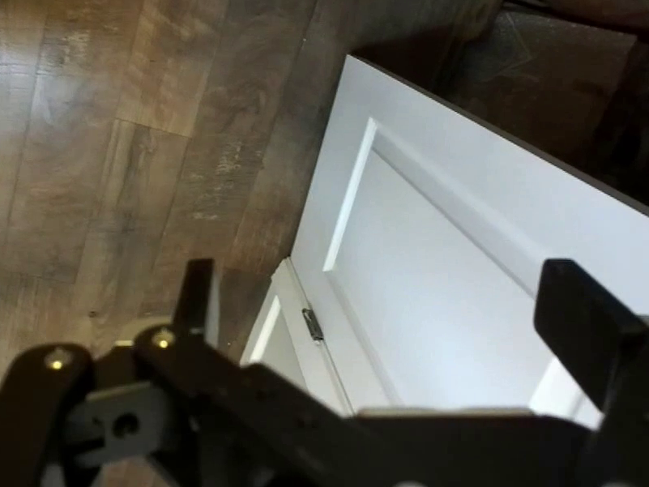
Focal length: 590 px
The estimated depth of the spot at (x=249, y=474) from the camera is 9.9cm.
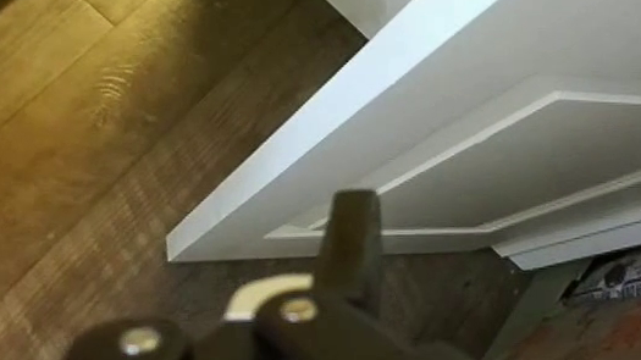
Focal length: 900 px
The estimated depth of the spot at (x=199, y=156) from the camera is 129.7cm.
